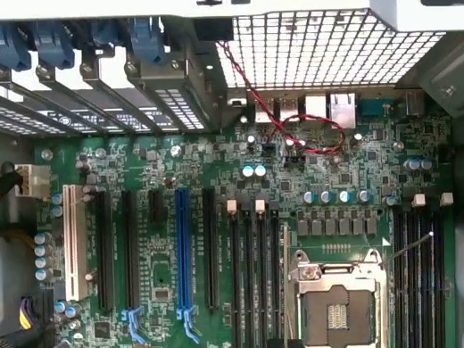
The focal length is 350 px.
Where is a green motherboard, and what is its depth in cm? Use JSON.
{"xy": [328, 210], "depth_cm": 27.0}
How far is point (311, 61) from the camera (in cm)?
19.3
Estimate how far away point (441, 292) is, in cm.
26.6
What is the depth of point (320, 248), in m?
0.271
